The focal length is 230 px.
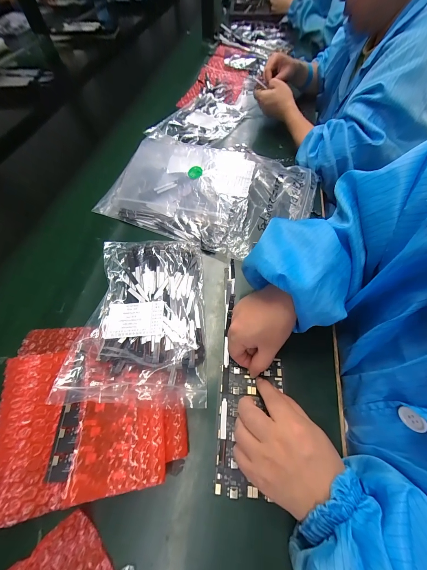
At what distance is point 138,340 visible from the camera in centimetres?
27.8

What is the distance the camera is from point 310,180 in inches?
16.34

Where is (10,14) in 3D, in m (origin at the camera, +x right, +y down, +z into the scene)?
(-0.862, -1.145, 0.980)

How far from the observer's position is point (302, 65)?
557 mm

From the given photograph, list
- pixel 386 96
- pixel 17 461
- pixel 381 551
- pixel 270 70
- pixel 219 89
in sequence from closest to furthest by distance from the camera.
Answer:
pixel 381 551 < pixel 17 461 < pixel 386 96 < pixel 270 70 < pixel 219 89

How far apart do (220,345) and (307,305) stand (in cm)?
12.8

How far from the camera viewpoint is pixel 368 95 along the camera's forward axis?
0.36m

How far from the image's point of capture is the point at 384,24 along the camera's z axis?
403 mm

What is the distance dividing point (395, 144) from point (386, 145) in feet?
0.04

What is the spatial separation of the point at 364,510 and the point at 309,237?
0.23m

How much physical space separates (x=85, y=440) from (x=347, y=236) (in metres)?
0.33

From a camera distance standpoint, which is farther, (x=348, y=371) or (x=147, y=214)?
(x=147, y=214)

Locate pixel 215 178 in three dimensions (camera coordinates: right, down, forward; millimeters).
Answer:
(4, -175, 379)

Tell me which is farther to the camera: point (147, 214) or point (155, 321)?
point (147, 214)

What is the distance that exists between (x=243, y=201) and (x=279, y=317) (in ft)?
0.70

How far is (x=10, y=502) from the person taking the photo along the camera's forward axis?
0.20 metres

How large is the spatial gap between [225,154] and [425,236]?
1.075 feet

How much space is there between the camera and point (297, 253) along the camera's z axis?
0.750ft

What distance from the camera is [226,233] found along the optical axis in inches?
14.45

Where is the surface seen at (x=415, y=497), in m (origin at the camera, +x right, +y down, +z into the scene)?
(0.145, 0.152, 0.166)

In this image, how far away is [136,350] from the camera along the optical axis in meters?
0.27

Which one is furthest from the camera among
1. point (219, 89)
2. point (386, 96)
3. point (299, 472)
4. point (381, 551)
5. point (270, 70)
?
point (219, 89)
